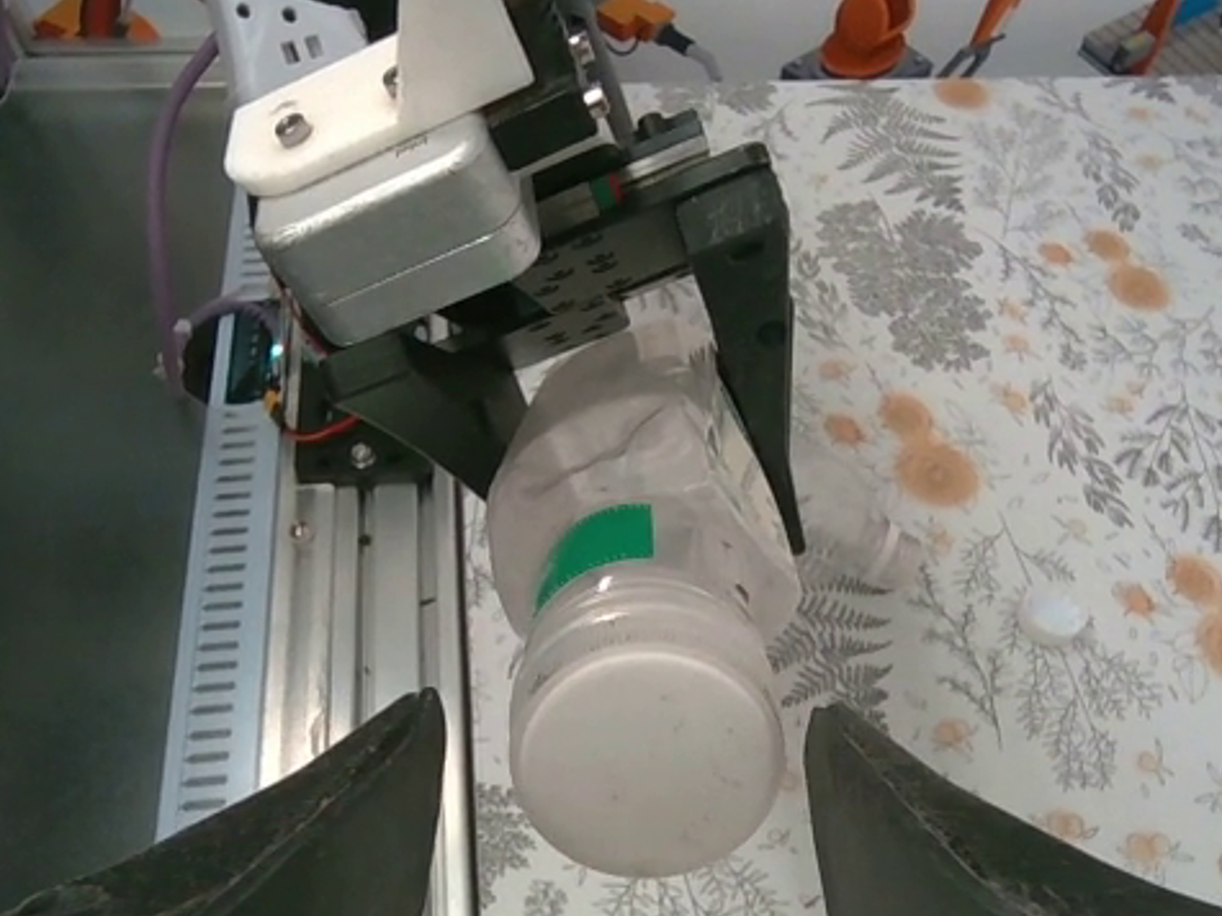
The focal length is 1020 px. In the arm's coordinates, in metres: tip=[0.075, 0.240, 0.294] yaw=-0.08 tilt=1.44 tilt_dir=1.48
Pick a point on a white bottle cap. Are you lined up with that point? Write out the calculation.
White bottle cap: pixel (647, 737)
Spot straight below the gripper: (623, 723)
Error right in the picture: about 0.003 m
Error up in the picture: about -0.006 m
Picture right, in the arm's axes = (cos(yaw), sin(yaw)) = (cos(-0.08), sin(-0.08)) = (0.997, -0.080)
Picture up, in the arm's axes = (-sin(yaw), cos(yaw)) = (0.080, 0.997)
Move = error right * picture right + error up * picture up = 0.003 * (0.997, -0.080) + (-0.006) * (0.080, 0.997) = (0.003, -0.006) m
Target = tip + move = (0.075, 0.240) + (0.003, -0.006) = (0.078, 0.234) m
Distance to move = sqrt(0.003^2 + (-0.006)^2) = 0.007 m
Lined up (within 0.02 m)? 0.007 < 0.02, so yes
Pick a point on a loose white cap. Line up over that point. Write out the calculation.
Loose white cap: pixel (1058, 616)
Spot straight below the gripper: (623, 723)
Error right in the picture: about 0.225 m
Error up in the picture: about 0.193 m
Picture right, in the arm's axes = (cos(yaw), sin(yaw)) = (cos(-0.08), sin(-0.08)) = (0.997, -0.080)
Picture up, in the arm's axes = (-sin(yaw), cos(yaw)) = (0.080, 0.997)
Move = error right * picture right + error up * picture up = 0.225 * (0.997, -0.080) + 0.193 * (0.080, 0.997) = (0.240, 0.174) m
Target = tip + move = (0.075, 0.240) + (0.240, 0.174) = (0.315, 0.414) m
Distance to move = sqrt(0.240^2 + 0.174^2) = 0.296 m
Already lined up (within 0.02 m)? 0.296 >= 0.02, so no
